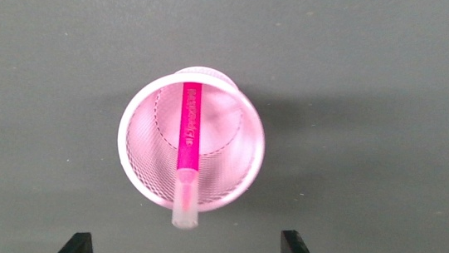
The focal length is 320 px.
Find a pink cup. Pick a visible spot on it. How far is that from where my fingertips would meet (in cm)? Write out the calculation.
Where the fingertips would meet: pixel (188, 252), depth ≈ 16.4 cm
Pink cup: pixel (232, 136), depth ≈ 28.8 cm
Forward = object depth − fingertip depth = 28.8 − 16.4 = 12.4 cm
Right of the fingertips ≈ 3.2 cm
Down from the fingertips ≈ -5.8 cm
Total distance = √(forward² + right² + down²) = √(12.4² + 3.2² + (-5.8)²) = 14.1 cm
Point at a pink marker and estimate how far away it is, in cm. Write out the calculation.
Pixel: (186, 187)
Edges: (178, 154), (198, 156)
Span in the image = √((198 − 178)² + (156 − 154)²) = 20 px
Actual span ≈ 1.4 cm
Depth = focal length × actual span ÷ span in the image = 320 × 1.4 ÷ 20 = 22.4 cm
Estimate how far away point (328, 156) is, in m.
0.30
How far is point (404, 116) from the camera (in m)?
0.29
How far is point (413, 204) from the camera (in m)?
0.31
